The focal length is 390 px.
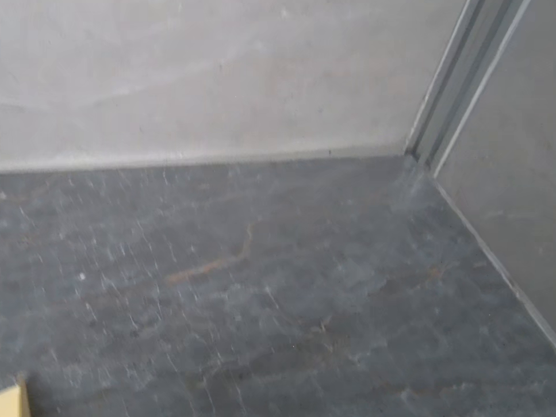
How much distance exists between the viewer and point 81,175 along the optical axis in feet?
1.385

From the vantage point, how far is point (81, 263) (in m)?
0.332

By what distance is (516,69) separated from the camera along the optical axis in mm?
471

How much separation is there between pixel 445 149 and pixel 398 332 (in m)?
0.276

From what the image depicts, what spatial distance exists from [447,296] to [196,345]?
21.7cm

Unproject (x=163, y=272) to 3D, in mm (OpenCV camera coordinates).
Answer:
(-107, 56, 343)

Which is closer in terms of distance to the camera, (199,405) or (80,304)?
(199,405)

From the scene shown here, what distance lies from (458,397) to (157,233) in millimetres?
270

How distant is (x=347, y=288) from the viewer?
14.46 inches

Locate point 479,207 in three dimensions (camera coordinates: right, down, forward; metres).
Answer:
(0.205, 0.002, 0.508)

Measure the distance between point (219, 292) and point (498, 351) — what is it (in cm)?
21.2

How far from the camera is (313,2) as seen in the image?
431 millimetres

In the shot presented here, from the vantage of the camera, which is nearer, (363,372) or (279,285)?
(363,372)

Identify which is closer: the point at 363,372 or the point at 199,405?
the point at 199,405

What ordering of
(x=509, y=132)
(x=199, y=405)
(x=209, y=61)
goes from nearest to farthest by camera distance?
(x=199, y=405) → (x=209, y=61) → (x=509, y=132)

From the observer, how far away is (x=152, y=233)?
0.375 m

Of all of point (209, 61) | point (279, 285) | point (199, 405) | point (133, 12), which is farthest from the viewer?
point (209, 61)

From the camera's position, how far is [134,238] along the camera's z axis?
366 mm

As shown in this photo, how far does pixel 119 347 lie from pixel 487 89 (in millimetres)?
452

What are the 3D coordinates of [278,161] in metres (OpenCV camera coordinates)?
(-0.006, -0.051, 0.491)

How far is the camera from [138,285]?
327 mm

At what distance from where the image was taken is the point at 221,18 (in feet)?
1.356

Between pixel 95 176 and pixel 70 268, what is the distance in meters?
0.134
